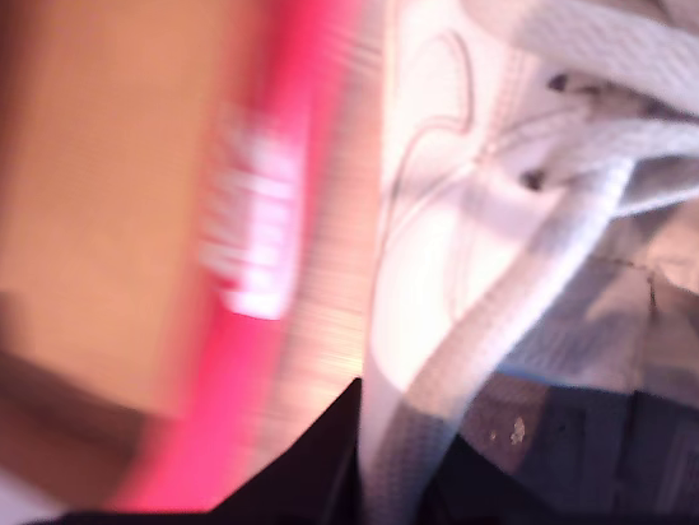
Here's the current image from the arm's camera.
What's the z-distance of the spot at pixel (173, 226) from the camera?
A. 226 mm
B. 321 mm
B
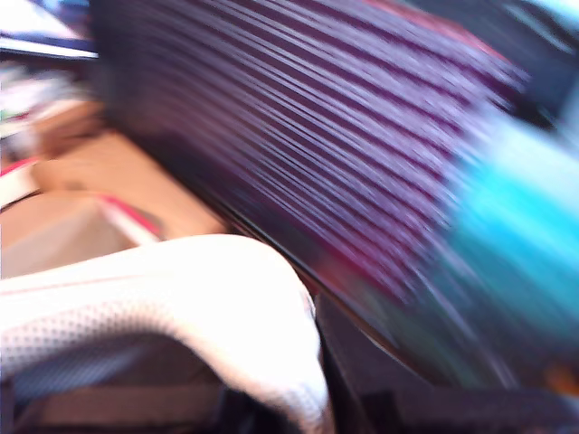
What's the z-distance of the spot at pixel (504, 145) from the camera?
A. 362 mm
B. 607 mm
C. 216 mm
C
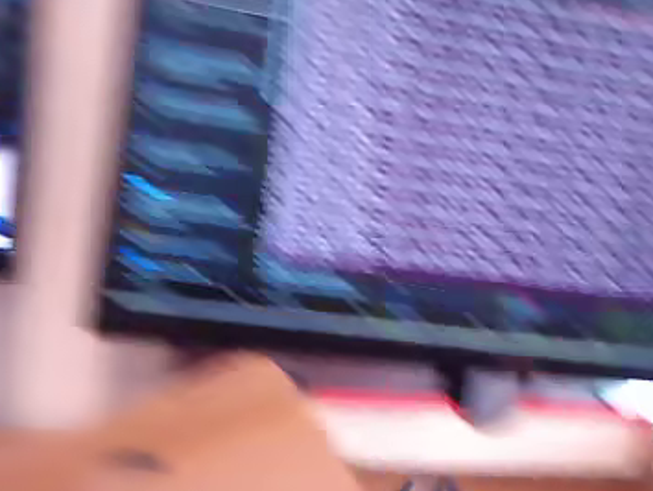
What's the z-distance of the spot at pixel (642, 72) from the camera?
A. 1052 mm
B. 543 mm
B
